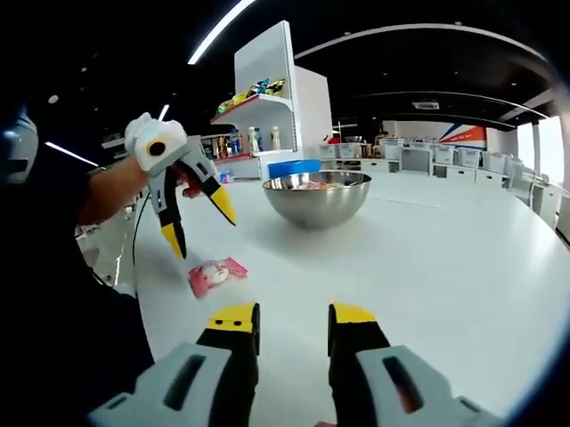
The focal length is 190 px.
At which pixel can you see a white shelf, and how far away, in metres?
[278, 100], 1.062 metres

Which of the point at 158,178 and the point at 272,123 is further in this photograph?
the point at 272,123

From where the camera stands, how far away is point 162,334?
0.12m

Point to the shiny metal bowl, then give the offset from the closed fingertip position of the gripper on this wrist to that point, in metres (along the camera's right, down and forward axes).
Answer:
(317,199), offset (0.023, -0.076, 0.133)

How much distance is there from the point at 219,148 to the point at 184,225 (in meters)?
1.27

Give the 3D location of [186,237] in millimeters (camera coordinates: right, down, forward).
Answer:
(-238, 51, 369)

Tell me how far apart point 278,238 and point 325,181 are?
0.609ft

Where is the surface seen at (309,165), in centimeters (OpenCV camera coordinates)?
(9.7, -28.9, 109.3)

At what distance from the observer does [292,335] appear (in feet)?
0.45

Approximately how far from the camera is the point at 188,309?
168 millimetres

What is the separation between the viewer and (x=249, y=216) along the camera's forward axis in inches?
18.09

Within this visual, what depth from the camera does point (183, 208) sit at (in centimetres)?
63.7

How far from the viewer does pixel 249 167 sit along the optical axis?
112.7 centimetres

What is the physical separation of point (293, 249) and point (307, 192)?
91 millimetres

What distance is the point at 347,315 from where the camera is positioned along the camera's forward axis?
0.284ft

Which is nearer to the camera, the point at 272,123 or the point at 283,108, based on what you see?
the point at 283,108

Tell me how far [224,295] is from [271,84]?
1.34 metres

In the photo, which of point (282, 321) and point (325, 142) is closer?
point (282, 321)

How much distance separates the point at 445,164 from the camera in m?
1.61
